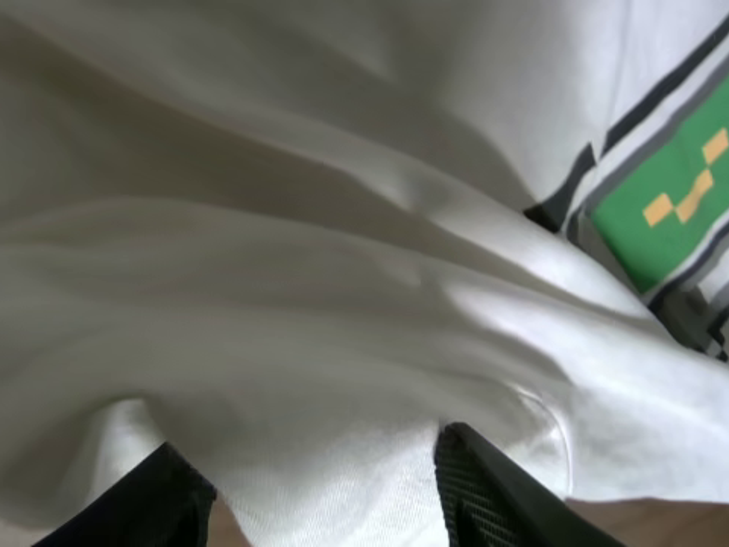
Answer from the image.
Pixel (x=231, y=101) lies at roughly 10 cm from the camera.
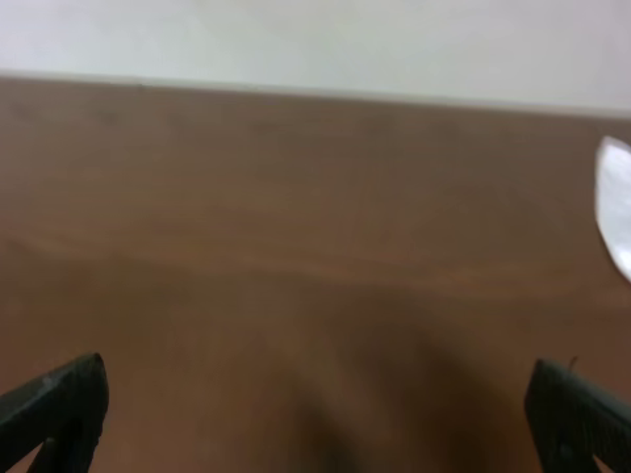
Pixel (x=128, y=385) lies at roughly 25 cm from the camera.
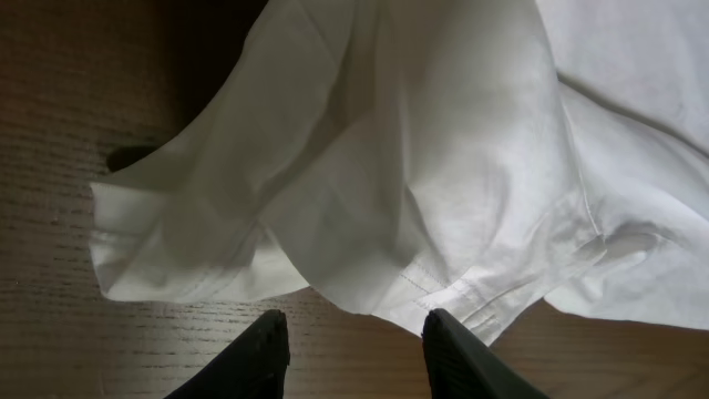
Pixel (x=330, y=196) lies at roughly 14 cm from the camera.
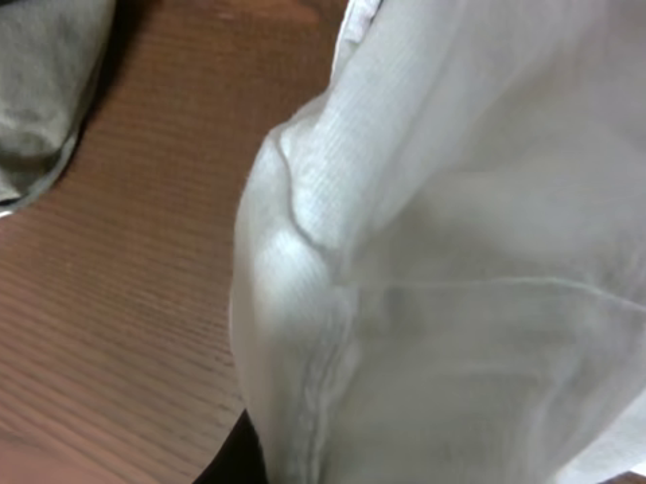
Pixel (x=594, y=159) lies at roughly 12 cm from the camera.
